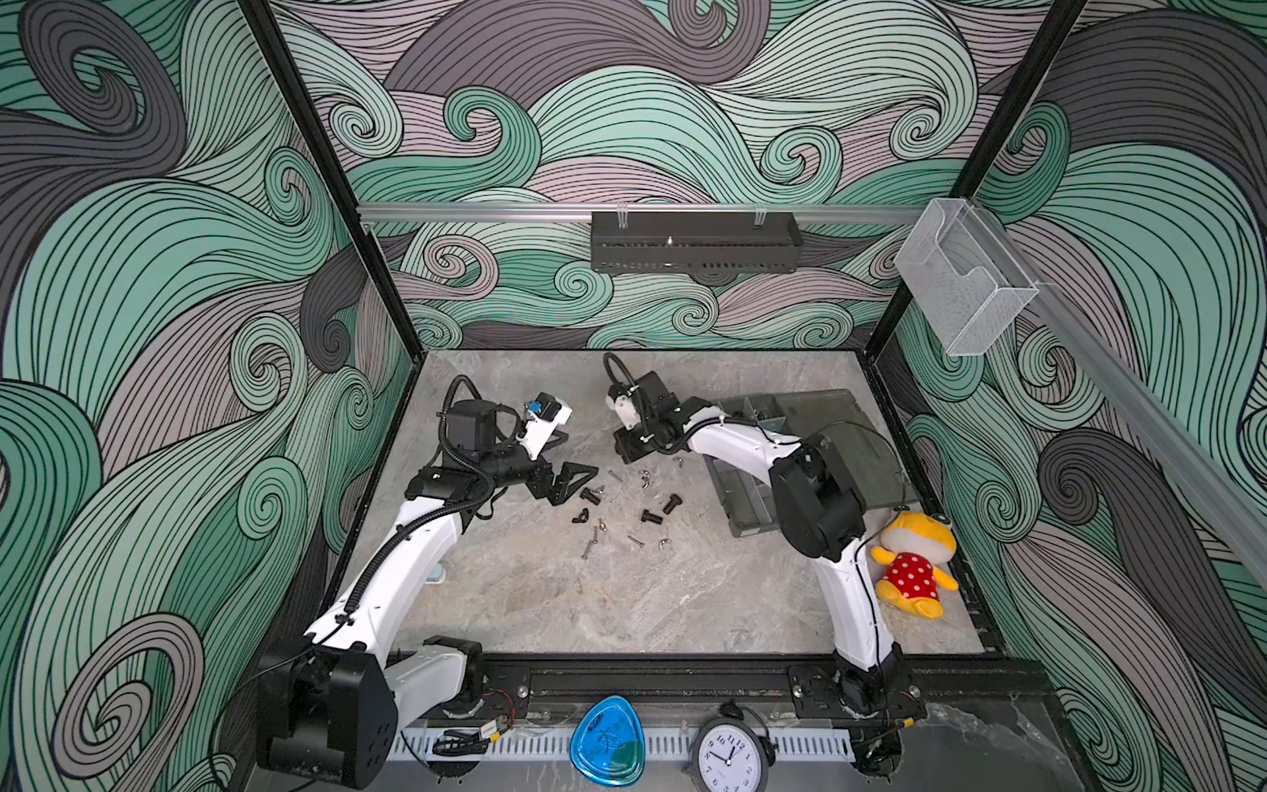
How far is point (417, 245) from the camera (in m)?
1.048
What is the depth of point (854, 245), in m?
1.050
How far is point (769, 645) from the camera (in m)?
0.798
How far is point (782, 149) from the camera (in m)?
0.890
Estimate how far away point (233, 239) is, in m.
0.696
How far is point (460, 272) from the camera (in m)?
1.103
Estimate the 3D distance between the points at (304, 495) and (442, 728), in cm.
45.6
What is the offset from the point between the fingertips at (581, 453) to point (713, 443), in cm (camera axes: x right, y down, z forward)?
19.7, -2.8, -9.5
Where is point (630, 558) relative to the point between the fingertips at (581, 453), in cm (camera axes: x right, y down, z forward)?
8.2, 21.0, 11.2
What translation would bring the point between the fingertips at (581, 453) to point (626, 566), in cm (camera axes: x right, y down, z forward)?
7.5, 22.2, 10.4
